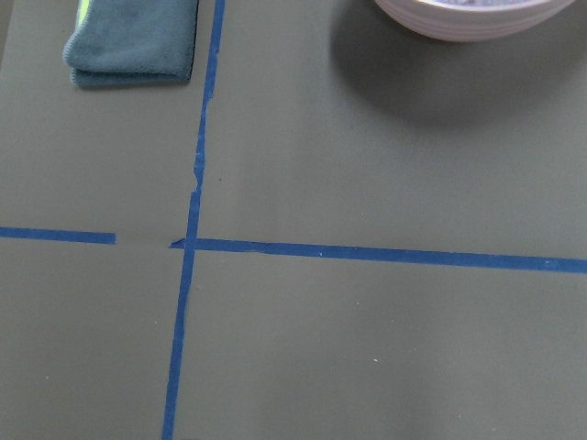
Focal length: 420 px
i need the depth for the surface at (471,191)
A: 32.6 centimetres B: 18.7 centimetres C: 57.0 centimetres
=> A
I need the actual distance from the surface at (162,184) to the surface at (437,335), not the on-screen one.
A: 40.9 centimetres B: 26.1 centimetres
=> B
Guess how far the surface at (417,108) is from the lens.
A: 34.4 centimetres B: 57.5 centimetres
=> A
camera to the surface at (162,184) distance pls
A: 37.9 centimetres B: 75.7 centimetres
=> A
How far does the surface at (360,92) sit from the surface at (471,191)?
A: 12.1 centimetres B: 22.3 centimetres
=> A
